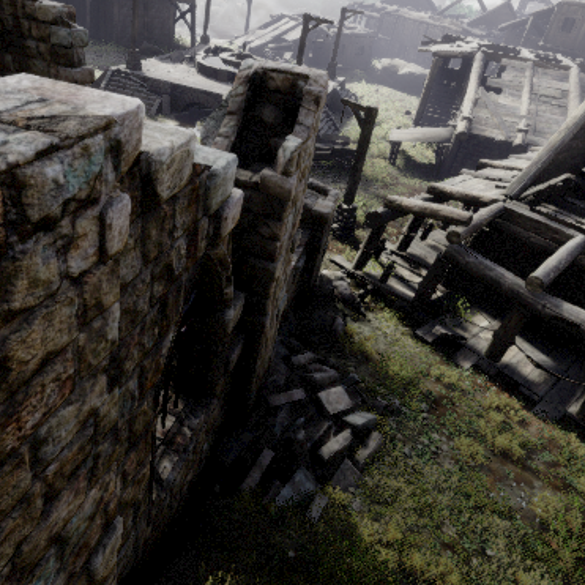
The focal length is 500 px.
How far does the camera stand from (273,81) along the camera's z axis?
22.5 ft

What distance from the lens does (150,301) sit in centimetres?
404

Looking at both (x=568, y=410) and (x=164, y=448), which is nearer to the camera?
(x=164, y=448)

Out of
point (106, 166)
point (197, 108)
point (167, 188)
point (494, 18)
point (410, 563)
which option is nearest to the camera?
point (106, 166)

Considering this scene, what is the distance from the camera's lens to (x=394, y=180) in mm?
24018

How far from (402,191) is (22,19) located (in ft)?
55.2

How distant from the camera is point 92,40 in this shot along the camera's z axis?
40.3 metres

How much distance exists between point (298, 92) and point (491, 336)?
10.1 m

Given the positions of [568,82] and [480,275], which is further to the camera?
[568,82]

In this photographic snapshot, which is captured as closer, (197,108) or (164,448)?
(164,448)

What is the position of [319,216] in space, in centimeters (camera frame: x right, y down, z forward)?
(59, -183, 1181)

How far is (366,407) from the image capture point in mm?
10897

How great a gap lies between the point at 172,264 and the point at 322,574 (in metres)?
5.38

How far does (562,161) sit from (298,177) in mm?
13467

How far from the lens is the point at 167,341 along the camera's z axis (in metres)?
4.76

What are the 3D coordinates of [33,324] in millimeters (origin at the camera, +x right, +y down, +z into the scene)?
(-1086, 125, 2057)

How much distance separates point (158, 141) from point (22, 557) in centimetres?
253

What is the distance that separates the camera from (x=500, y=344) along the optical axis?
1339cm

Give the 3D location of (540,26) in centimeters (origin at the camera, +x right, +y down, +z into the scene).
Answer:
(1880, -2050, 3798)

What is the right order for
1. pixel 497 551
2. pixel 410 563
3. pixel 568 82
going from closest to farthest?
pixel 410 563, pixel 497 551, pixel 568 82

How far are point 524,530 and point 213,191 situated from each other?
790cm

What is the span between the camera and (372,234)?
1547 cm

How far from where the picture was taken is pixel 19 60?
40.0 ft
